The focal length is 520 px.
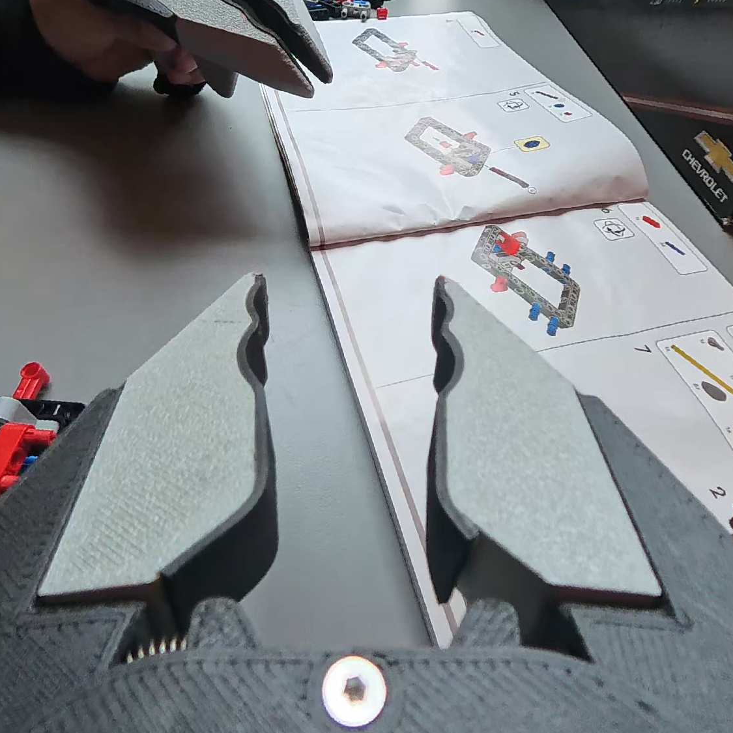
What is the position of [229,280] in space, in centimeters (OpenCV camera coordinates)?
(-6.5, -4.2, 24.4)

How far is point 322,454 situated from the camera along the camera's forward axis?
19.9 cm

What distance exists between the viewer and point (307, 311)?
237 millimetres

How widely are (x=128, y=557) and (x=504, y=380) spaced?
67 millimetres

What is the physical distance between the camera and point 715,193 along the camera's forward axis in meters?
0.293

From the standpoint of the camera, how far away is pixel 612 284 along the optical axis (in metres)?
0.251

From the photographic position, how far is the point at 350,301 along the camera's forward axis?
23.6 cm

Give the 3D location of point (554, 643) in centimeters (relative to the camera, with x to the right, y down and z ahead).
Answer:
(2.3, 3.3, 6.8)

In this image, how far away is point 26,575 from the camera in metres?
0.064

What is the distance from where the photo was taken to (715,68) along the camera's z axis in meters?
0.285

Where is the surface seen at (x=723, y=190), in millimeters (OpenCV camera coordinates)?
(195, -98, 287)

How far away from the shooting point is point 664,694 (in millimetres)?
57

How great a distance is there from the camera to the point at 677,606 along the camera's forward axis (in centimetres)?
6.4
